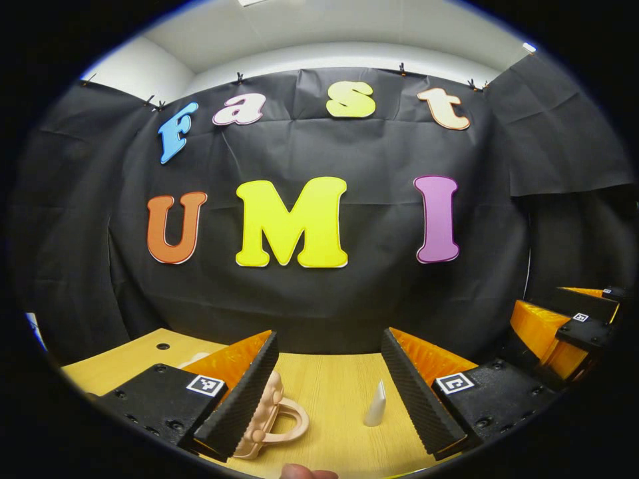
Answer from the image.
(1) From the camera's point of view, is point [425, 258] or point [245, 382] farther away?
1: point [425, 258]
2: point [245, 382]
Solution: 1
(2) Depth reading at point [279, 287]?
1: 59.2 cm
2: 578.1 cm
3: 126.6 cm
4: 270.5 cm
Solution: 1
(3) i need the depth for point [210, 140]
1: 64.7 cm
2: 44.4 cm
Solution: 1
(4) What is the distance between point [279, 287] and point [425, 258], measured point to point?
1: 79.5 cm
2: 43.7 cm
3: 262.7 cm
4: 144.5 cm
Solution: 2
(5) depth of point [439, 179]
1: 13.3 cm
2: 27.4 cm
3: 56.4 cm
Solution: 3
